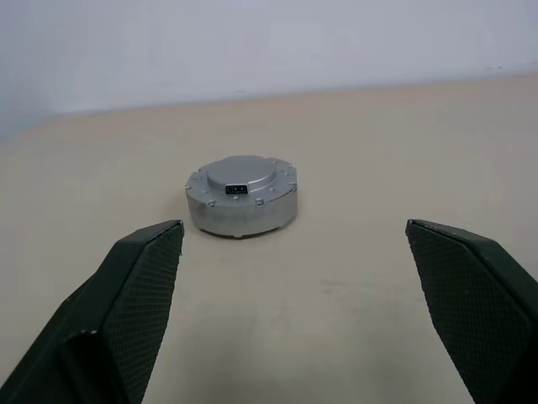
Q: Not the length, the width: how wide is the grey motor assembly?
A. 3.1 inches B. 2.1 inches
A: A
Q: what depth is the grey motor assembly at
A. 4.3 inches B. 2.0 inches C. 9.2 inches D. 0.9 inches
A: C
